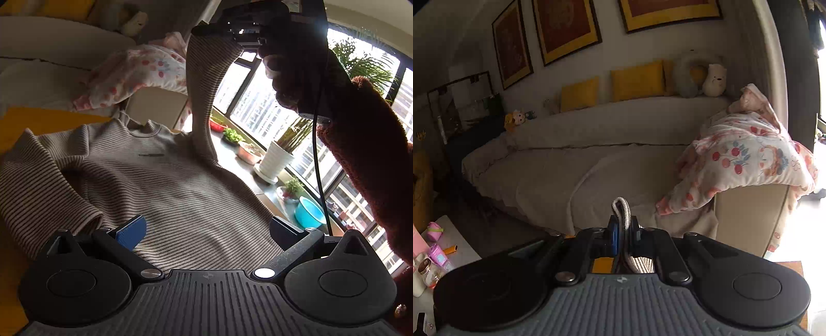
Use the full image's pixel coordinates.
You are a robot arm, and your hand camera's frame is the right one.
Calculate the distance from the cherry-print blanket at x=741, y=160 to the grey-covered sofa at x=573, y=165. (Unit: cm) A rough figure will do. Don't use digits. Ninety-two centimetres.
Distance from the point at x=584, y=94 to the point at x=521, y=122? (Unit: cm) A rough figure will do. Don't use digits. Ninety-three centimetres.
In the actual world, the point at x=503, y=232 is how far from the point at x=585, y=152? (Unit: cm) A rough figure will do. Don't use digits. One hundred two centimetres.
Let me check the distance from the point at x=659, y=53 to the point at x=520, y=202. (Unit: cm) A rough figure will do. Don't use digits. One hundred thirty-four centimetres.
